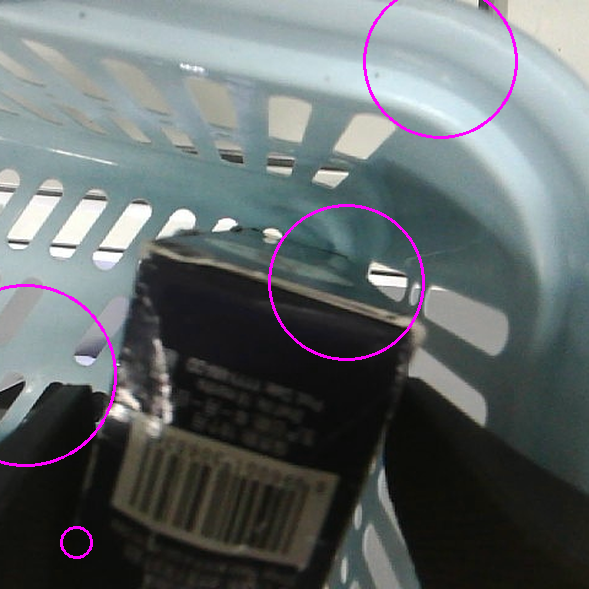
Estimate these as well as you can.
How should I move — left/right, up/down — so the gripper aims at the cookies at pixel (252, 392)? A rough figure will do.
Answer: Right: 2 mm and up: 25 mm.
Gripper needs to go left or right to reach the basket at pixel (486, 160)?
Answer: Right.
